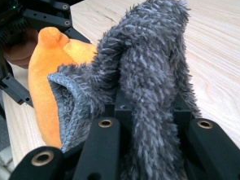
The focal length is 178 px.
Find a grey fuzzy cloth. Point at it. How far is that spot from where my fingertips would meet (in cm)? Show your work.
Where the fingertips would meet: at (141, 92), depth ≈ 11.2 cm
Grey fuzzy cloth: at (150, 70), depth ≈ 7.6 cm
Forward = object depth - fingertip depth = 7.6 - 11.2 = -3.6 cm
Right of the fingertips ≈ 0.1 cm
Down from the fingertips ≈ -1.2 cm
Straight-line distance = √(forward² + right² + down²) = √((-3.6)² + 0.1² + (-1.2)²) = 3.8 cm
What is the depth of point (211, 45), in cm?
29.1
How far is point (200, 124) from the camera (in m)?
0.070
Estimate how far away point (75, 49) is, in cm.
14.1
